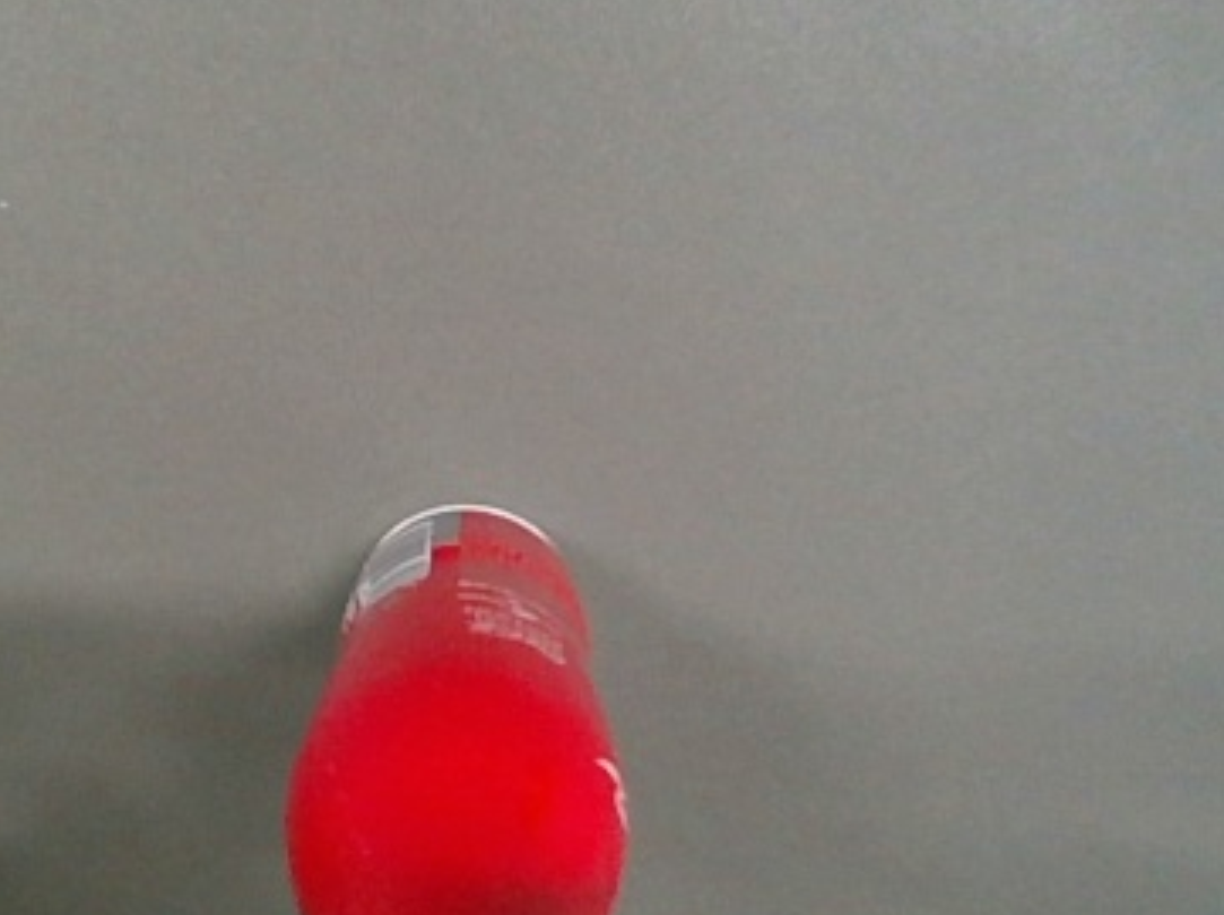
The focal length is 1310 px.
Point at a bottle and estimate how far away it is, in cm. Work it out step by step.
Location: (456, 804)
Edges: (300, 906), (612, 906)
Size in pixels = 612 - 300 = 312 px
Physical size ≈ 4.2 cm
Distance = focal length × physical size / size in pixels = 1310 × 4.2 / 312 = 17.6 cm
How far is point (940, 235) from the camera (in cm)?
27.9
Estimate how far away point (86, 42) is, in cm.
27.0
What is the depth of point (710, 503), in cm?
29.3
